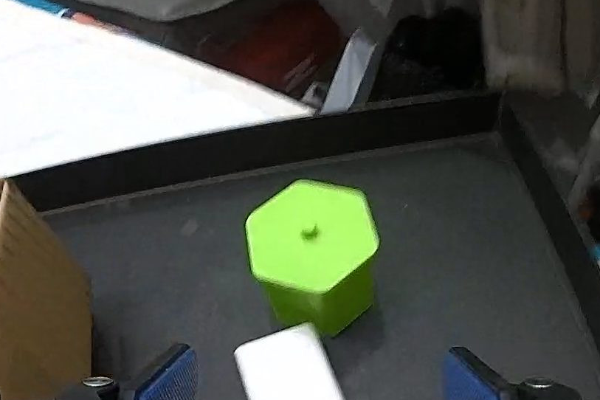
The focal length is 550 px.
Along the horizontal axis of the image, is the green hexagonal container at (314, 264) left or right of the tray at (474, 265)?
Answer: Left.
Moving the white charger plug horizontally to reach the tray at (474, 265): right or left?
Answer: Right.
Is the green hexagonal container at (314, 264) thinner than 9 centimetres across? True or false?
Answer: True.
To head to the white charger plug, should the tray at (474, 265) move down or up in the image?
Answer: Down.
